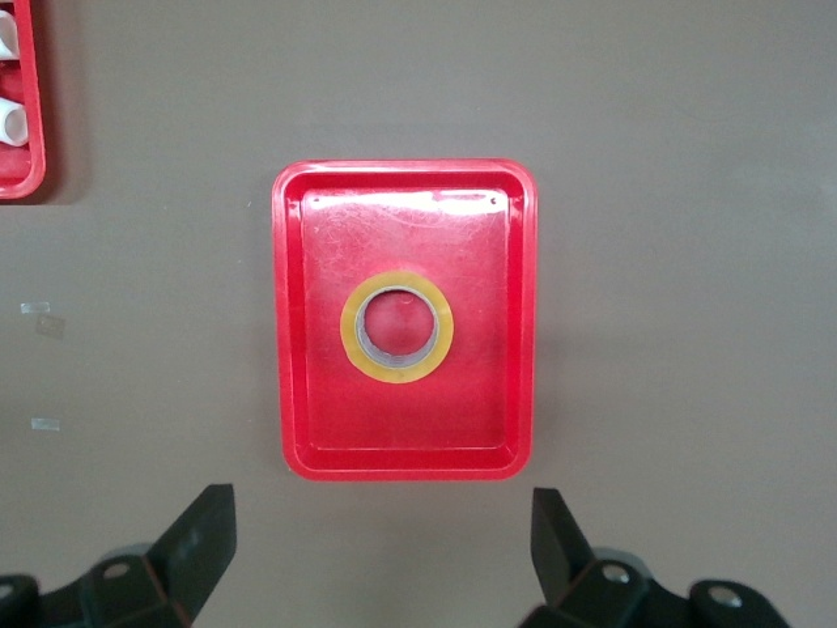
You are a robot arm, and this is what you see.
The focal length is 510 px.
The width across the tray works out to 0.266 meters.
The segment joining the tape at (396, 329) and the tray at (296, 391) has a length of 0.126 meters.
The tape lies at roughly 0.547 meters from the camera.
From the viewpoint of this photo, the tray is 0.536 meters away.
